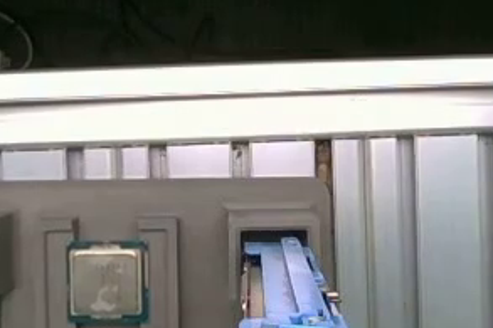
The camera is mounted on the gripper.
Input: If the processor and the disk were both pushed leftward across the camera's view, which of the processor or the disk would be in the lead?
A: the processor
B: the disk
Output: A
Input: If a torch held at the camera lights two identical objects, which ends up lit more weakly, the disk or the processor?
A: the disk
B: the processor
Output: B
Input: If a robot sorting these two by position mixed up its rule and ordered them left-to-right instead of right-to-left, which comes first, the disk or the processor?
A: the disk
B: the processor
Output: B
